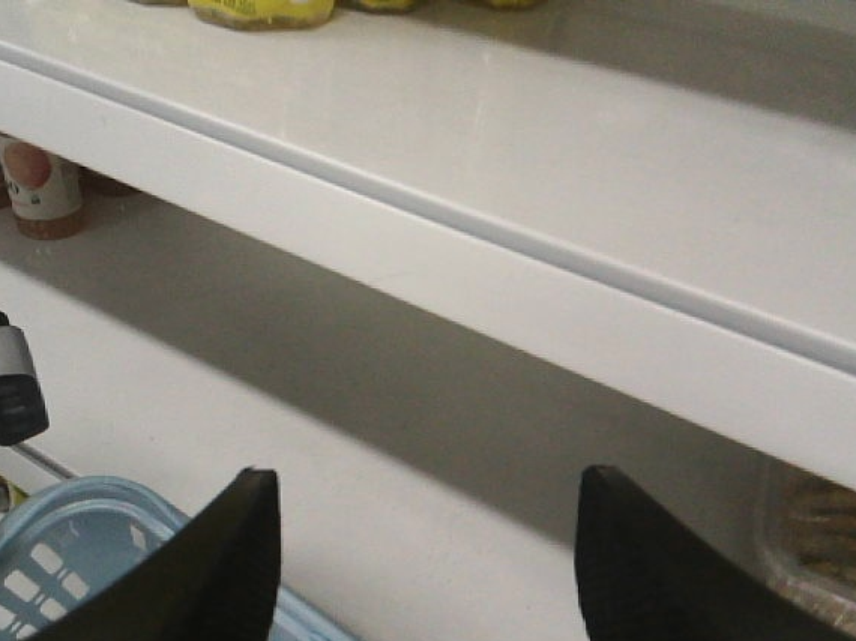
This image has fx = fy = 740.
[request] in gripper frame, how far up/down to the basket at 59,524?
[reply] 11.9 centimeters down
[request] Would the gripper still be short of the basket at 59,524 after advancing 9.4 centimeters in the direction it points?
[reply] yes
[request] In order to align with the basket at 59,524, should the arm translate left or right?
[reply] left
